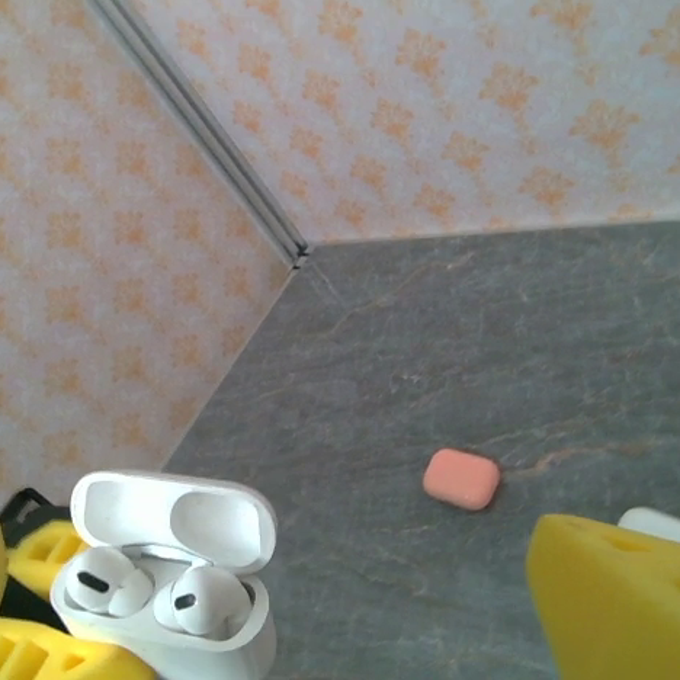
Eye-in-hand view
Compute the displacement from the fingertips to the pale earbud near (105,584) in the end-effector frame. Answer in millimeters. -> Looks like 40 mm to the left, 48 mm down and 31 mm forward.
What depth would a depth sensor at the camera report for the case near (169,520) (millimeters)? -> Roughly 149 mm from the viewpoint.
Camera frame question: should the TCP go up or down to point at the white earbud near (208,603)? -> Down in the wrist-cam view.
Must the end effector translate rightward to align with the white earbud near (208,603)? (Y/N) -> N
Sighting down the gripper, is the case near (169,520) within 30 mm of that line? (Y/N) -> N
How far in front of the tool tip does the white earbud near (208,603) sit along the approach axis, ignoring sideways offset (millimeters)? -> Approximately 22 mm.
